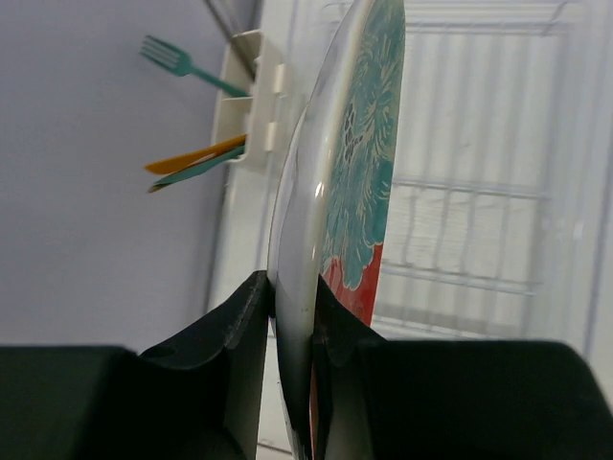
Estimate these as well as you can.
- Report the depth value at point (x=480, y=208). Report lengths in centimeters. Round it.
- about 44 centimetres
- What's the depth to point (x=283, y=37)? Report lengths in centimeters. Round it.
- about 51 centimetres
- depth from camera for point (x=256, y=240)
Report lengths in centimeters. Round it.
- about 50 centimetres
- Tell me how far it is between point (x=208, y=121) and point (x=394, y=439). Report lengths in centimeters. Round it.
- about 47 centimetres
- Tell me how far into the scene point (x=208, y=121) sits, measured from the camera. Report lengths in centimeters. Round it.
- about 45 centimetres
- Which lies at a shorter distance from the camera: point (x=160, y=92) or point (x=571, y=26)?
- point (x=160, y=92)
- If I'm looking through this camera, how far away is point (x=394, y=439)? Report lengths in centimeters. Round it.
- about 3 centimetres
